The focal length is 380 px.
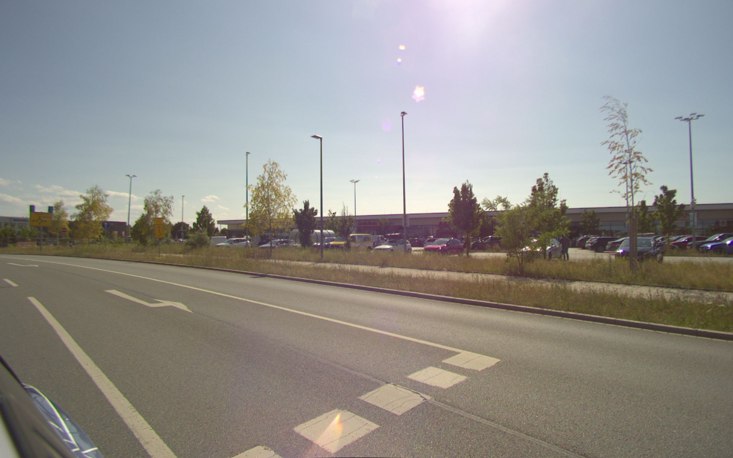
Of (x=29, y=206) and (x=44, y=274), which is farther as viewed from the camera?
(x=29, y=206)

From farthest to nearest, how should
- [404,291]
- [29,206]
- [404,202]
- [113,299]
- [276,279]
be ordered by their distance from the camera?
[29,206] > [404,202] > [276,279] > [404,291] > [113,299]

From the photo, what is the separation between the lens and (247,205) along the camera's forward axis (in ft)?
94.2

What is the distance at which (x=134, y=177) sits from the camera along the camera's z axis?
5421 cm

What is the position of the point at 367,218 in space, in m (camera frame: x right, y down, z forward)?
(1.34, -1.78, 77.32)

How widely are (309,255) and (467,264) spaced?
37.3 ft

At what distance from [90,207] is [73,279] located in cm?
4100

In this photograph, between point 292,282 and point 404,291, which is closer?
point 404,291

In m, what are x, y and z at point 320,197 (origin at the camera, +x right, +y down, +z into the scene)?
(-2.33, -1.74, 22.11)

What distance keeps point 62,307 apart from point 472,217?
20.7 meters

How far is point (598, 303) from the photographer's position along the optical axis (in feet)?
24.8

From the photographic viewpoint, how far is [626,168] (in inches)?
554

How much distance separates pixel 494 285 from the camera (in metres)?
10.8

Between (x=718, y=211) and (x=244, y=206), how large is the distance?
7195cm

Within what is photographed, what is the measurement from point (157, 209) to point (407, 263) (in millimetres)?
30603

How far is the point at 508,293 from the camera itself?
361 inches

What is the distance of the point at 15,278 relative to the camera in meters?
13.9

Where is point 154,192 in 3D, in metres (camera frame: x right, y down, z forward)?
(-21.51, -3.61, 39.69)

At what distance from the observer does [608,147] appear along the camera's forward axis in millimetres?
14054

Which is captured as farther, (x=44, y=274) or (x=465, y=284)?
(x=44, y=274)

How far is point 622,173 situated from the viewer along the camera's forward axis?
1368cm

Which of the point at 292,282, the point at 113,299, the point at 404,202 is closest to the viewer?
the point at 113,299

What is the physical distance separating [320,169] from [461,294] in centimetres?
1429
